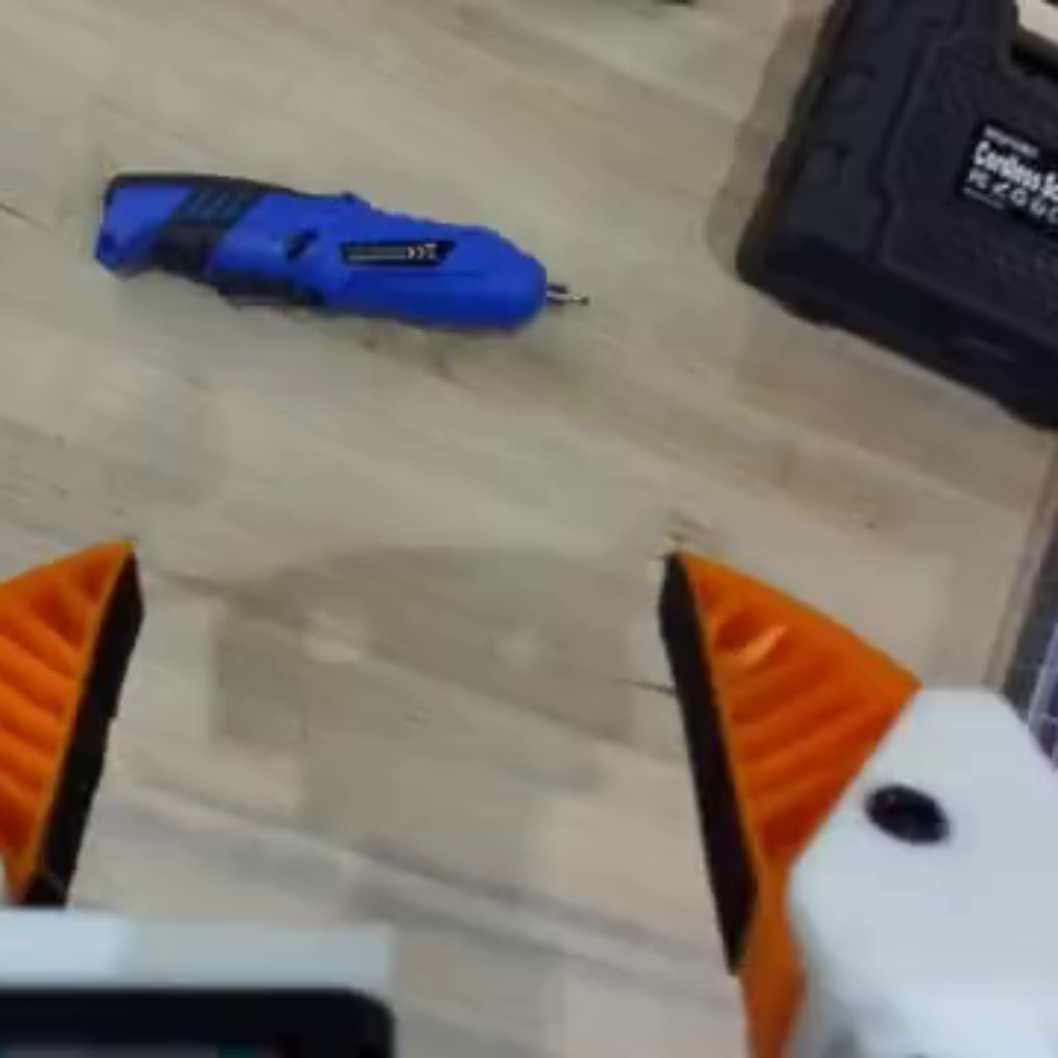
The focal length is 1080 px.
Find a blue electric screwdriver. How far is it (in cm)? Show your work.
Pixel: (289, 248)
Edge pixels: (334, 310), (351, 194)
Apparent size = √((351 - 334)² + (310 - 194)²) = 117 px
Real size ≈ 5.4 cm
Distance = focal length · real size / apparent size = 1080 · 5.4 / 117 = 49.8 cm
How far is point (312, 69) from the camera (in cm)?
52.3
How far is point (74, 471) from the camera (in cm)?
49.7
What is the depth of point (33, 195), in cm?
50.1
